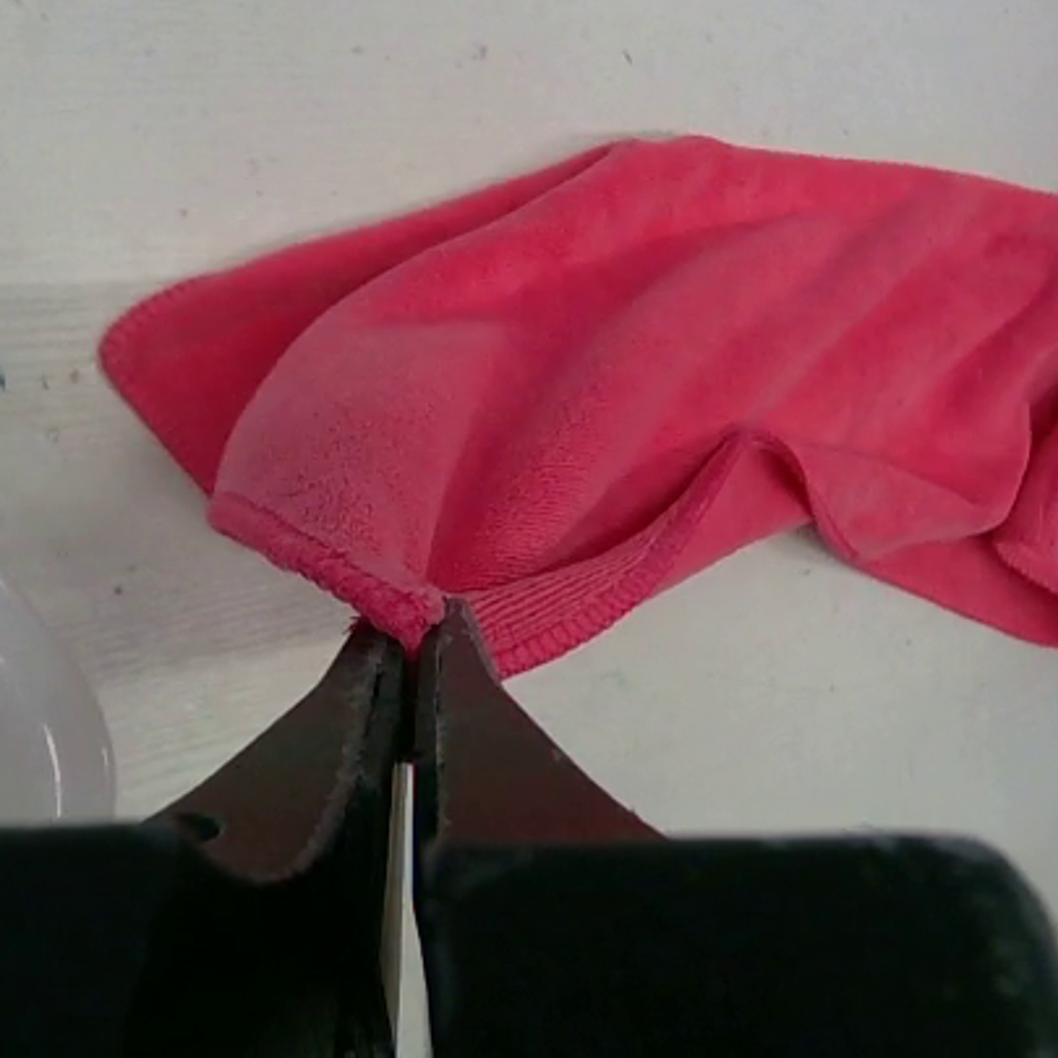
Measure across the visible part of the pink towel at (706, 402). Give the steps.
Physical size: about 14.7 cm
Edge pixels: (694, 138), (714, 561)
Apparent size = sqrt((714 - 694)^2 + (561 - 138)^2) = 423 px
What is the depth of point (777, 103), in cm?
39.0
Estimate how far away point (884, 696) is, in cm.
41.2
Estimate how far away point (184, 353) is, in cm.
28.0
